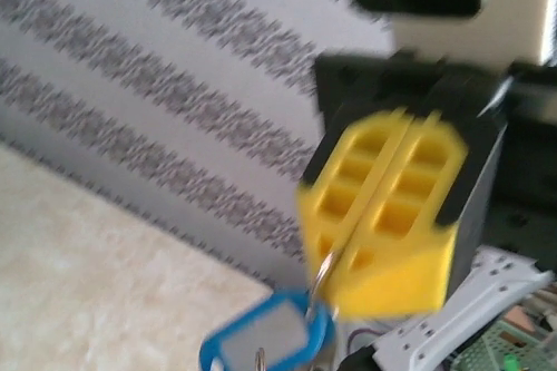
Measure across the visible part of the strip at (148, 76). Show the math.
Actual span ≈ 7.6 cm
Edge pixels: (137, 96), (160, 56)
Span in pixels = √((160 − 137)² + (96 − 56)²) = 46 px
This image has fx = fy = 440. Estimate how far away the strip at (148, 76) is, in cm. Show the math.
Depth = focal length × actual span ÷ span in pixels = 440 × 7.6 ÷ 46 = 72.7 cm
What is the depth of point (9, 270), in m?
0.543
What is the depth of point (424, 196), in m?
0.128
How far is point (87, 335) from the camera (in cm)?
52.4
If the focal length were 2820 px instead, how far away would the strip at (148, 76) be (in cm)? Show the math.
Depth = focal length × actual span ÷ span in pixels = 2820 × 7.6 ÷ 46 = 465.9 cm
